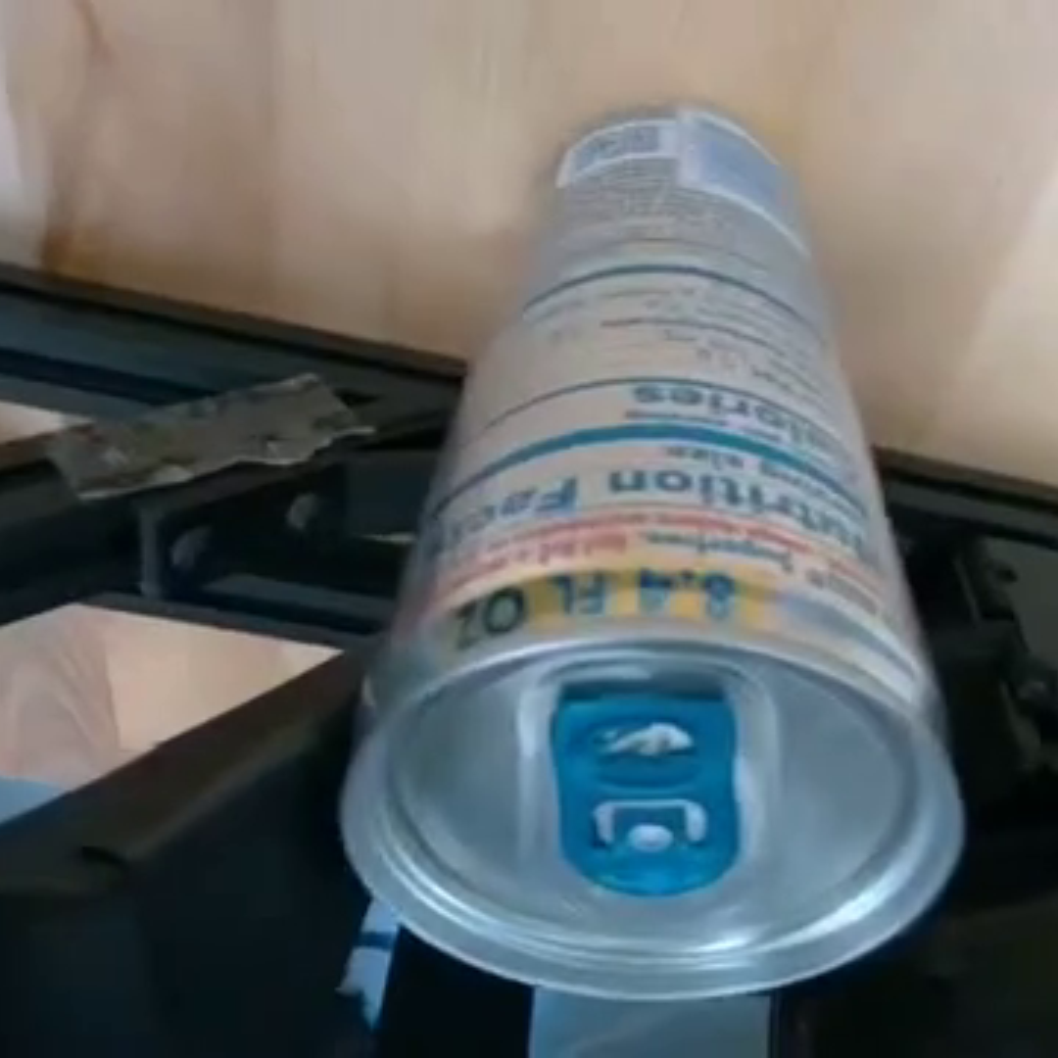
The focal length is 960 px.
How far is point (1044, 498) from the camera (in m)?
0.213
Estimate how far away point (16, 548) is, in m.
0.144
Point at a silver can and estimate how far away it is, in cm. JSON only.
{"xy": [653, 818], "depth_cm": 8.2}
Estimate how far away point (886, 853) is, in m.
0.087
